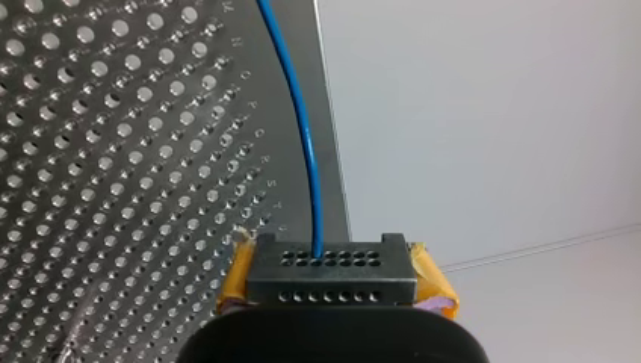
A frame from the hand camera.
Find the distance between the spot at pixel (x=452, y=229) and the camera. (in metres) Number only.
1.185
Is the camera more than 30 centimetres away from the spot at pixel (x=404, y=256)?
no
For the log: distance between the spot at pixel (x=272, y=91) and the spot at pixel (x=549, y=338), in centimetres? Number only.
101.2
